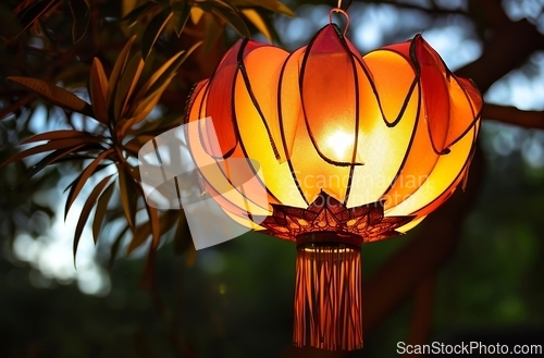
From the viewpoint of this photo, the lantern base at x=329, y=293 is 113.6 cm away.
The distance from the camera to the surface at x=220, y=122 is 107.1 cm.
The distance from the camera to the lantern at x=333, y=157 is 103.3 cm.
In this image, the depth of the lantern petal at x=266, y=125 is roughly 103.7 cm.
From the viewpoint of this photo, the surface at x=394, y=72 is 105.7 cm away.
